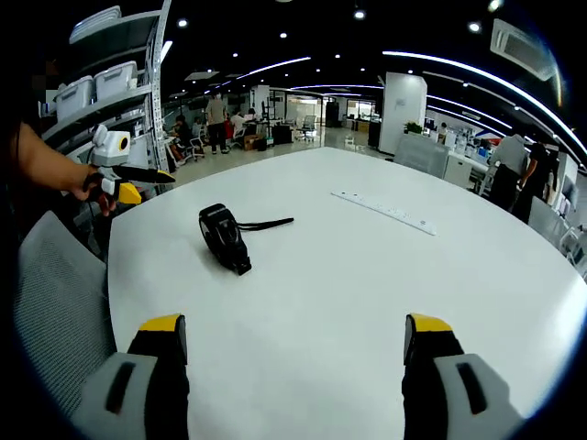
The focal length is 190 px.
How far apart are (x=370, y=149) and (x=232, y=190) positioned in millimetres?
4850

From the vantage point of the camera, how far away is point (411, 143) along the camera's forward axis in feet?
4.860

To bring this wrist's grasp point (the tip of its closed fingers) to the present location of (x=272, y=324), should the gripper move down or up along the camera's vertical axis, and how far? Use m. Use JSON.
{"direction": "down", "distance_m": 0.058}

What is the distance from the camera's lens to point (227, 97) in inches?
207.69

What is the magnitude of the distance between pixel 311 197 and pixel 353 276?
0.282 meters

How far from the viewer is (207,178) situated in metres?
0.666

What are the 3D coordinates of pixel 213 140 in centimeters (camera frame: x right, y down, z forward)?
(-212.0, -218.3, 426.4)

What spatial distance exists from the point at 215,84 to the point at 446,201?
22.928ft

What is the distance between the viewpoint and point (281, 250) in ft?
1.089

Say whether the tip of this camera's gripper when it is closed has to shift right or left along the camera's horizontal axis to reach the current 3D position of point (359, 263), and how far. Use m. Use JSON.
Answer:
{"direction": "right", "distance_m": 0.099}

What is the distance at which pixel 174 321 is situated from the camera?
8.6cm

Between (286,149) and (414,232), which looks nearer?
(414,232)

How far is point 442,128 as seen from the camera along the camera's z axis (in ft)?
13.515

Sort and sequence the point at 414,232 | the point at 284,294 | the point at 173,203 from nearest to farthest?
the point at 284,294, the point at 414,232, the point at 173,203

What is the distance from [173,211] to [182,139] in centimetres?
453.3

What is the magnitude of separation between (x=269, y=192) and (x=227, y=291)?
1.116 ft

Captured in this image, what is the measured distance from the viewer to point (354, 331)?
204 mm

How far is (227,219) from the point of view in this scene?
0.916 ft

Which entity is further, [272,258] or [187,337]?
[272,258]

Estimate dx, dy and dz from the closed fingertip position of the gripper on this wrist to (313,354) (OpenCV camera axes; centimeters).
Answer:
(1.4, 8.0, 5.6)

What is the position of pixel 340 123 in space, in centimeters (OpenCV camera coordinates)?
(141.5, -331.8, 549.3)

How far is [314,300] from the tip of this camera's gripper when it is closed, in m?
0.128

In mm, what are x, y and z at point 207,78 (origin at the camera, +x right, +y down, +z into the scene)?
(-2663, -4442, 4083)

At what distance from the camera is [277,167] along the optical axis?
0.758 meters

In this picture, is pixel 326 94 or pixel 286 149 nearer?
pixel 286 149

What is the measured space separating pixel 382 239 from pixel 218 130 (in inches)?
197.83

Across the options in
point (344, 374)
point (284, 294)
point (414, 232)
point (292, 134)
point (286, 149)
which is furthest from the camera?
point (292, 134)
